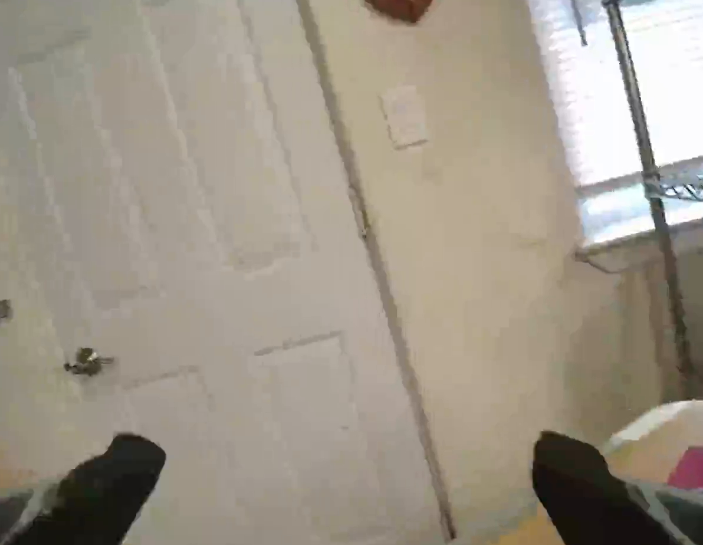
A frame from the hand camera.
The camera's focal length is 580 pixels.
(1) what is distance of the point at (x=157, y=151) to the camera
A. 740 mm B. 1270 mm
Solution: B. 1270 mm
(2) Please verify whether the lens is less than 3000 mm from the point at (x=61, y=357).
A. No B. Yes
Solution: B. Yes
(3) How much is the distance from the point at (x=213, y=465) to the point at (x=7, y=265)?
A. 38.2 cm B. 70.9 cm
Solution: B. 70.9 cm
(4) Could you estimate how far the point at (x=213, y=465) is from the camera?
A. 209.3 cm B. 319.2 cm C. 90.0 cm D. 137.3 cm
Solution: D. 137.3 cm
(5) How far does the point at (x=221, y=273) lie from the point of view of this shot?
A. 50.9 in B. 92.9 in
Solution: A. 50.9 in
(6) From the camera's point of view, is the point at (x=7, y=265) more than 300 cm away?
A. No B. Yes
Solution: A. No
